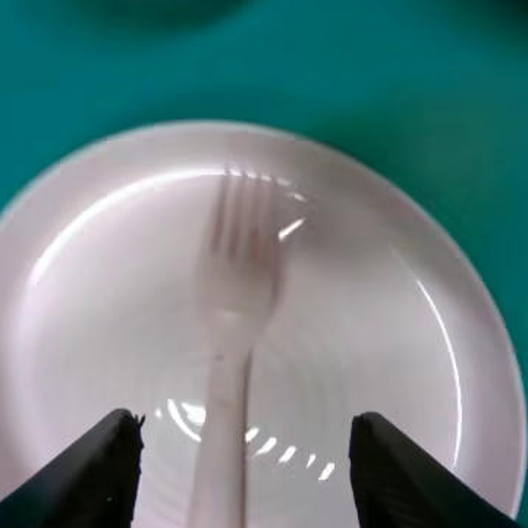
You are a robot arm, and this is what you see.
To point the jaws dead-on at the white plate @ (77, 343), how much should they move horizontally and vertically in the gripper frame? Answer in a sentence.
It's 2.4 inches to the left and 1.1 inches down in the gripper's frame.

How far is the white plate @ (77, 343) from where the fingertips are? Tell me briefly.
About 3.8 inches from the white plate @ (77, 343).

